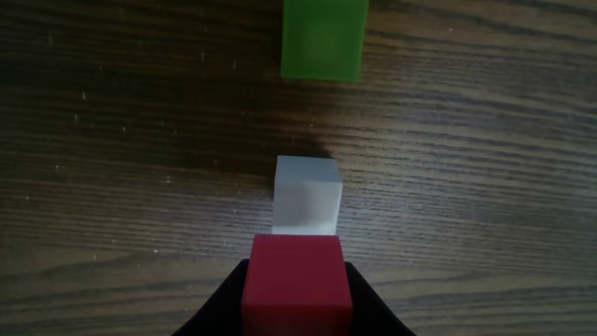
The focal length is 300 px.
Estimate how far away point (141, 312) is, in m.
0.171
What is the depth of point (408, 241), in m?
0.154
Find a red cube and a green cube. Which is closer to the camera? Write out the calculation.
Red cube: pixel (297, 301), depth ≈ 6.9 cm
Green cube: pixel (324, 22), depth ≈ 9.1 cm
Compare the depths: 6.9 < 9.1
Answer: red cube
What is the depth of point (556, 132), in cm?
13.3
